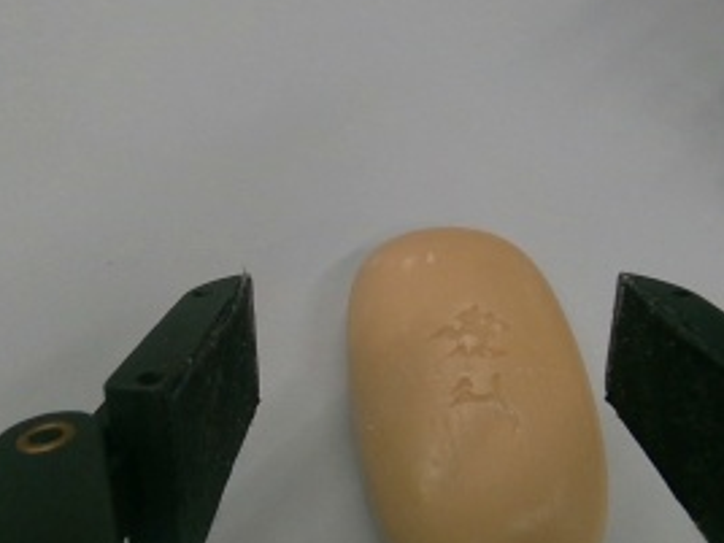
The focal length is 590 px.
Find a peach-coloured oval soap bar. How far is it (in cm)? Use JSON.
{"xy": [476, 406], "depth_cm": 12.8}
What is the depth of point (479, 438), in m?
0.125
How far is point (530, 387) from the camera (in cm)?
13.1
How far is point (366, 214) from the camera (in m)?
0.182
